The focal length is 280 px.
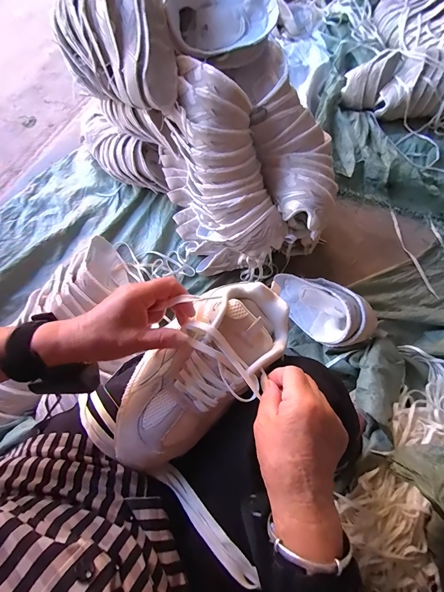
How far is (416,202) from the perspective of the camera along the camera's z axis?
89.7 centimetres

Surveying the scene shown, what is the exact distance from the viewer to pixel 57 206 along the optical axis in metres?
0.943

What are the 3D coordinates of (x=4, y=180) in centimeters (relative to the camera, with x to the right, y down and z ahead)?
(-77.7, -41.2, 99.9)

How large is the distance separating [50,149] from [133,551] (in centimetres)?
126.8

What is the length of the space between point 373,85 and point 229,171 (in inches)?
30.84

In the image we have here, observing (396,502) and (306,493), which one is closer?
(306,493)

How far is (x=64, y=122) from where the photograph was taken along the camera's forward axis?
1.132 metres

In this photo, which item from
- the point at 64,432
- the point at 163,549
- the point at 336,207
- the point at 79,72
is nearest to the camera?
the point at 163,549

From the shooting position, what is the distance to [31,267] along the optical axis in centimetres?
84.0

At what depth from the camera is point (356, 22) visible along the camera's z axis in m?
1.178

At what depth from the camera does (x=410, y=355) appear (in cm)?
71.2

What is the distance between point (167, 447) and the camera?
0.305 metres

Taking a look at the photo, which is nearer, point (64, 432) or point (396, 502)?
point (64, 432)

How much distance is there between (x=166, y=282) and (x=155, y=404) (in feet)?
0.448

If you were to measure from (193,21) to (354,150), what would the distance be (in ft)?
2.002

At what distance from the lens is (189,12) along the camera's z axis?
67.3cm

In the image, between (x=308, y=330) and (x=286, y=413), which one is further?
(x=308, y=330)

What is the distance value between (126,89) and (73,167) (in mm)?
554

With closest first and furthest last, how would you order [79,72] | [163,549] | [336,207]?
[163,549]
[79,72]
[336,207]

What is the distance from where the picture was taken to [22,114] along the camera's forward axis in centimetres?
114.8

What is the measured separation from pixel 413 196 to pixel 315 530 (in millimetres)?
1007

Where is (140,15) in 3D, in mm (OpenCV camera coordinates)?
(-151, -519, 518)

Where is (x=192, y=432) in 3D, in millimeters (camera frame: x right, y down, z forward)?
(-34, 157, 321)
